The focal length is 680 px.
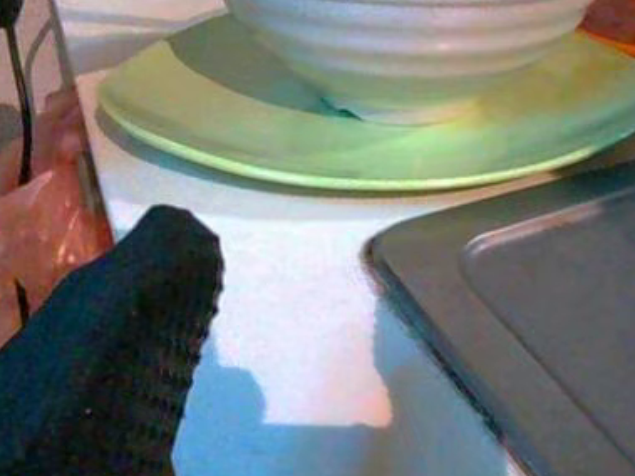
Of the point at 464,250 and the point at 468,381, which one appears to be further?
the point at 464,250

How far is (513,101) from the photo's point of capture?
0.855 feet

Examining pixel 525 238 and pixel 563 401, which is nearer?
pixel 563 401

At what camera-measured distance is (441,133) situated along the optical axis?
9.62 inches

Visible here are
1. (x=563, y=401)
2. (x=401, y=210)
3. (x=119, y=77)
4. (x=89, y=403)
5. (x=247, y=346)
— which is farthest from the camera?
(x=119, y=77)

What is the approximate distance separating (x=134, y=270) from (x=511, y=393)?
10.3 centimetres

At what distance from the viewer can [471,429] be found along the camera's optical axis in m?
0.147

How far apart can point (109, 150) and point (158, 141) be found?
37 millimetres

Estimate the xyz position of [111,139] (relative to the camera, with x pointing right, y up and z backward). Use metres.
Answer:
(-0.078, 0.038, -0.266)

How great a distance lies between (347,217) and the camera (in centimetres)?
21.5

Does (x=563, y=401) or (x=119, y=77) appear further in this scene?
(x=119, y=77)

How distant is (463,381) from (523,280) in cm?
4.2

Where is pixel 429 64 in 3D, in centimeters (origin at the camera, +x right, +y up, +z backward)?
(3.6, 5.6, -20.9)

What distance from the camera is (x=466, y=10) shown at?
0.192m

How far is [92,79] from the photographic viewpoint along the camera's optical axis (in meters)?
0.317

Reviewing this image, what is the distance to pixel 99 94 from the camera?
265 millimetres

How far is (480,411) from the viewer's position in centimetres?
15.1

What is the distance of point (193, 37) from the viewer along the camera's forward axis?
0.328 meters

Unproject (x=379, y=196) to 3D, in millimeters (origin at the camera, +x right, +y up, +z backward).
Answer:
(21, 14, -223)

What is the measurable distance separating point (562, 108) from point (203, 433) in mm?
179

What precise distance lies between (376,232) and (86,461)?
14.9 cm

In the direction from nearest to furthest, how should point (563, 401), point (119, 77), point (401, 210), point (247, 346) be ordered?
point (563, 401) → point (247, 346) → point (401, 210) → point (119, 77)

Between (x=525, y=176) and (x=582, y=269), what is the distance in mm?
50
